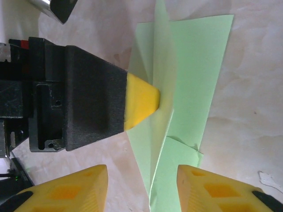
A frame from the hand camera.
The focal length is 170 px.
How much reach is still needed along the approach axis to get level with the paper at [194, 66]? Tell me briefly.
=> 0.071 m.
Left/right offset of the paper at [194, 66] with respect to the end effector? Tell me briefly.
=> For the paper at [194, 66]: 0.042 m right.
